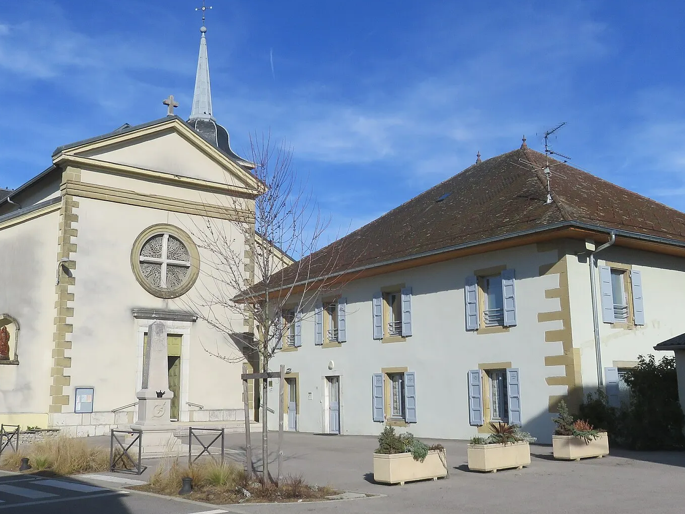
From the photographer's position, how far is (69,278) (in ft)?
84.0

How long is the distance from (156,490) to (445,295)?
401 inches

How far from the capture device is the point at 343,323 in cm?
2344

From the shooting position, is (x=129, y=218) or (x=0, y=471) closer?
(x=0, y=471)

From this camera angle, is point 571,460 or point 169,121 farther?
point 169,121

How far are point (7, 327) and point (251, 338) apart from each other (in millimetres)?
8959

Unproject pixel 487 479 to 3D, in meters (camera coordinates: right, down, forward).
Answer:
(2.31, 3.56, 12.48)

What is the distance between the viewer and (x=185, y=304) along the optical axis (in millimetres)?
28629

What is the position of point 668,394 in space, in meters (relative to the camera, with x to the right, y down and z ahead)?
(6.93, 2.93, 16.62)

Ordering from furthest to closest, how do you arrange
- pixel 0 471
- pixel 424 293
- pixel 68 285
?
pixel 68 285, pixel 424 293, pixel 0 471

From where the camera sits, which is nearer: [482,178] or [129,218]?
[482,178]

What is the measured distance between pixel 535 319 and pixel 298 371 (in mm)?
9766

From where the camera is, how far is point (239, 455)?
17079 millimetres

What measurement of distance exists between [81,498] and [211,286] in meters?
18.3

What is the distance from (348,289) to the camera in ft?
76.6

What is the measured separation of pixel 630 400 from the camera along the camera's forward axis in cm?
1697

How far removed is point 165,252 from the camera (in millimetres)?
28322

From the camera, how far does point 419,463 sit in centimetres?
1238

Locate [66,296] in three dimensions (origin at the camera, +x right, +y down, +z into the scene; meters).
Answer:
(-9.08, 1.30, 25.45)

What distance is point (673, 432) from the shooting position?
15989 millimetres

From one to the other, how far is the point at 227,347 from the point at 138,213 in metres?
5.93

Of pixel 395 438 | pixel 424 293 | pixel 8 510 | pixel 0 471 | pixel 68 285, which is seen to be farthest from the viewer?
pixel 68 285

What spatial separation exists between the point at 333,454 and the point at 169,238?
45.6 feet
